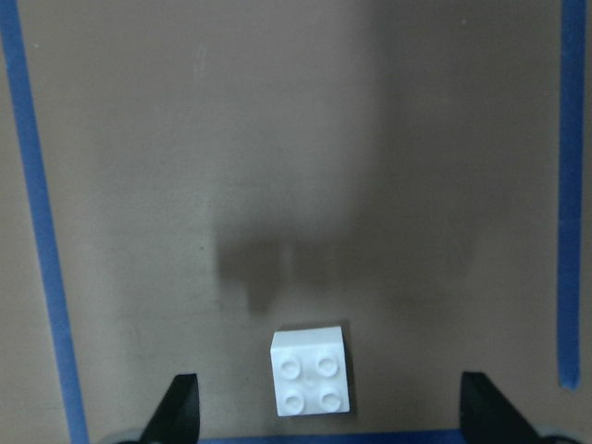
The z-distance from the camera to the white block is 18.3 centimetres.
